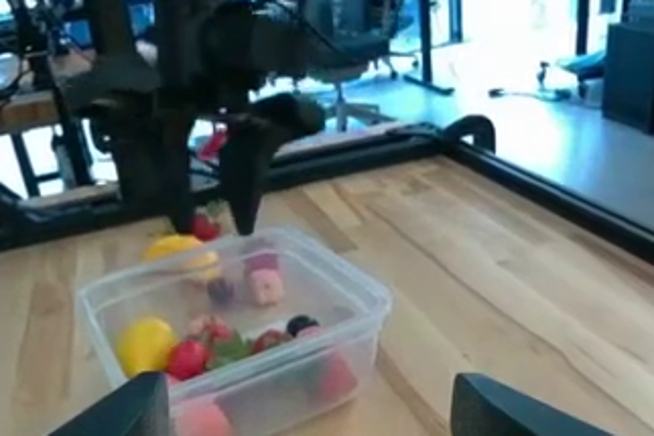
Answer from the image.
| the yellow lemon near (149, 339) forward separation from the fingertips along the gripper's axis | 0.299 m |
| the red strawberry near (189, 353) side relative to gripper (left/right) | left |
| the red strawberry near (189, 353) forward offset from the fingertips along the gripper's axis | 0.280 m |
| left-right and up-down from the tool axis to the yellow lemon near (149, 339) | 0.087 m left, 0.126 m down |
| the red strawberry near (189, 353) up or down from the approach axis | down |
